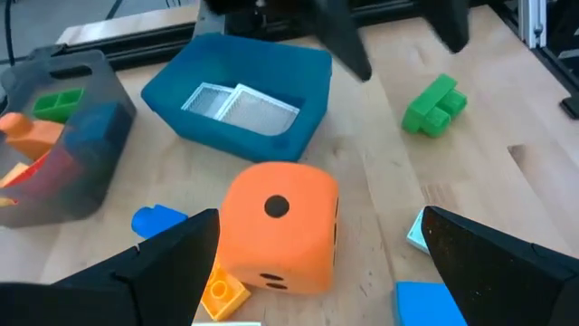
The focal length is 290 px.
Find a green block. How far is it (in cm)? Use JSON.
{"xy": [435, 108], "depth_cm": 29.4}
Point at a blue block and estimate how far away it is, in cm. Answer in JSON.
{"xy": [154, 220], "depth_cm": 26.5}
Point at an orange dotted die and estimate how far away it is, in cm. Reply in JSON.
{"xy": [280, 203], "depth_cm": 20.0}
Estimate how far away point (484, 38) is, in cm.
38.3
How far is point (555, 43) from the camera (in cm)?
46.7
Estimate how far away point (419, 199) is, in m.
0.270
